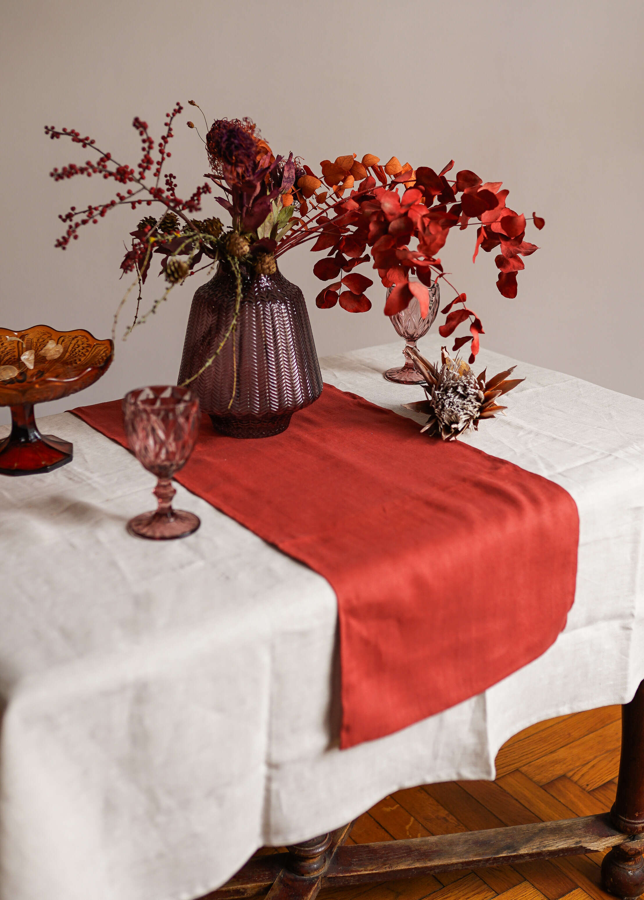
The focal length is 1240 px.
Prompt: Is the goblet foot seen at (164, 525) bigger than the dried thistle pod seen at (456, 394), or the other way around?
Response: the dried thistle pod

Prompt: What's the end-to-end length of the dried flower arrangement seen at (304, 215) in m? Roughly is fine.
Response: 0.6 metres

Prompt: Camera-wise, the burnt orange linen table runner seen at (398, 550) or the dried thistle pod seen at (456, 394), which is closer?
Response: the burnt orange linen table runner

Prompt: Nearer to camera: the goblet foot seen at (164, 525), or the dried flower arrangement seen at (304, 215)?
Response: the goblet foot

